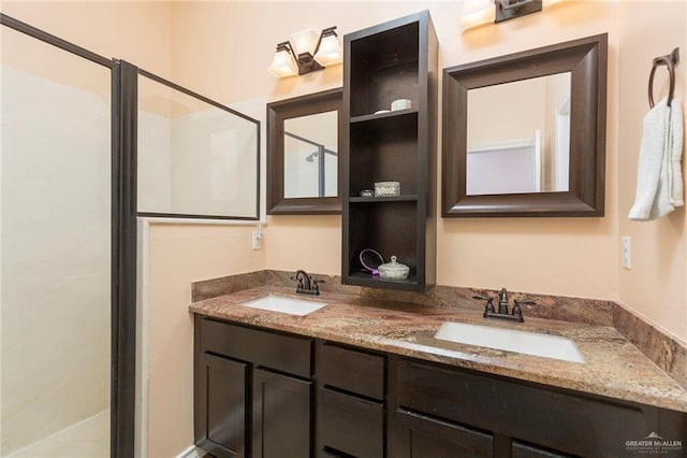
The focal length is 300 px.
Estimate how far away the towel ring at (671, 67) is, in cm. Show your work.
Edge pixels: (677, 47), (668, 106)
True span ≈ 16.6 cm
Apparent span = √((677 - 668)² + (106 - 47)²) = 60 px
Distance = focal length · true span / apparent span = 300 · 16.6 / 60 = 83.0 cm
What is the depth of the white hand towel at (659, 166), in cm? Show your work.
Edge pixels: (674, 98), (655, 219)
True span ≈ 34.0 cm
Apparent span = √((674 - 655)² + (219 - 98)²) = 122 px
Distance = focal length · true span / apparent span = 300 · 34.0 / 122 = 83.6 cm
